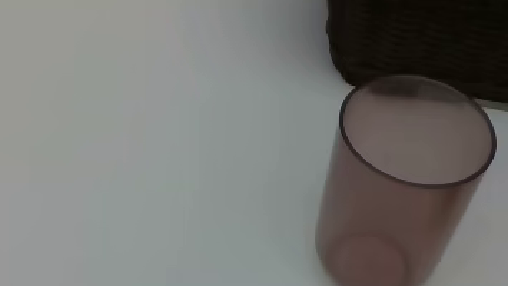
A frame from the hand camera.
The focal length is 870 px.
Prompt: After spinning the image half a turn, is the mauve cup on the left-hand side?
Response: Yes.

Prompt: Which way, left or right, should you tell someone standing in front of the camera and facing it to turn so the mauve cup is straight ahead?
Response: Left.

